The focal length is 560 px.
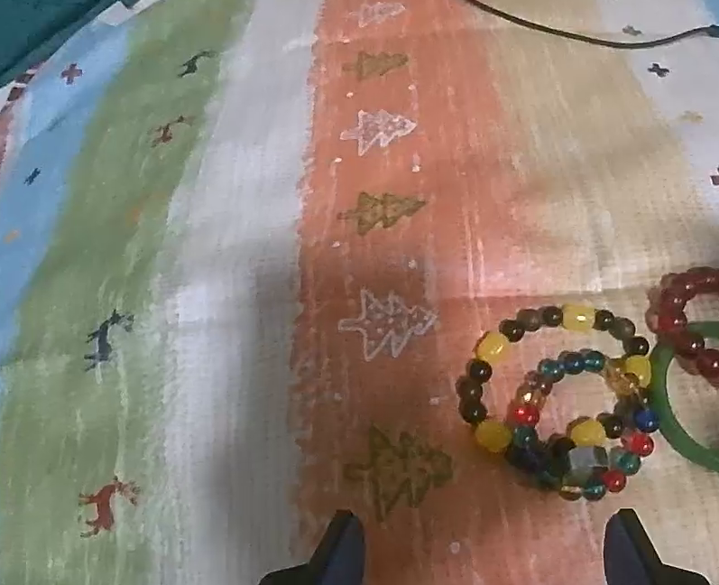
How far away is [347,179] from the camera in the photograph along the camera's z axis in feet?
0.964

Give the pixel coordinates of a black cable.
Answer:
[555, 31]

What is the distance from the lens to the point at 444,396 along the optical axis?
0.717 ft

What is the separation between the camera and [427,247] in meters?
0.259

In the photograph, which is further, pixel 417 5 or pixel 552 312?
pixel 417 5

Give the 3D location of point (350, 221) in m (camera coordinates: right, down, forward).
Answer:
(-0.005, -0.035, 0.276)

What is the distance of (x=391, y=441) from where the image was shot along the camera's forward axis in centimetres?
21.1

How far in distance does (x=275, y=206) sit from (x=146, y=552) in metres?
0.179

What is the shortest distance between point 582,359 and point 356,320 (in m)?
0.099

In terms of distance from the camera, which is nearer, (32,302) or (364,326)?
(364,326)

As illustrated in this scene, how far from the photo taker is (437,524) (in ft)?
0.620

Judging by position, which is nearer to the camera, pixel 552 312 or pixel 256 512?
pixel 256 512

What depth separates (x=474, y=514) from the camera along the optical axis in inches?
7.44

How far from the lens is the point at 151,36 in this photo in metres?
0.439

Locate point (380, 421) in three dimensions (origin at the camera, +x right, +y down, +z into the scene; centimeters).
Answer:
(0.8, 5.1, 21.6)

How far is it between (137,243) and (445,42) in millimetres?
234

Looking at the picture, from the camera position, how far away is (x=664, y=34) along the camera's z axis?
0.341m

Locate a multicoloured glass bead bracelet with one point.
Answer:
(586,433)

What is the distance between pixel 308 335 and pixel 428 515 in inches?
3.70
